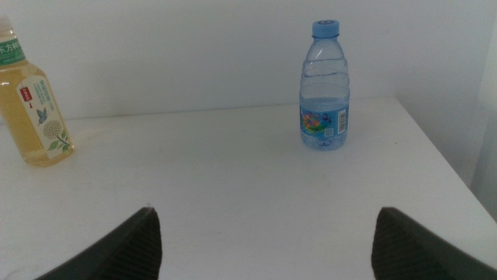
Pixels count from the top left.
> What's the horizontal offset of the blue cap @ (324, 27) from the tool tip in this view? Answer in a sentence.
Measured left/right from the fingertips, the blue cap @ (324, 27) sits 8.5 cm to the right.
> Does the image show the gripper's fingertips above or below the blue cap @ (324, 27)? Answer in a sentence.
In the image, the gripper's fingertips are below the blue cap @ (324, 27).
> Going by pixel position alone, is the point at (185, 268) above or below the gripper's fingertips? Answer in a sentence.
The point at (185, 268) appears below the gripper's fingertips in the picture.
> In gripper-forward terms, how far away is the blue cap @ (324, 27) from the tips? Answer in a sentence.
The approach depth from the fingertips to the blue cap @ (324, 27) is about 34.8 cm.
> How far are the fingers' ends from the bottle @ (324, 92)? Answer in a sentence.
The separation between the fingertips and the bottle @ (324, 92) measures 35.8 cm.
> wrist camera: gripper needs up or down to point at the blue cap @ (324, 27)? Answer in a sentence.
To point straight at the blue cap @ (324, 27), the robot's hand shifts in its camera picture up.
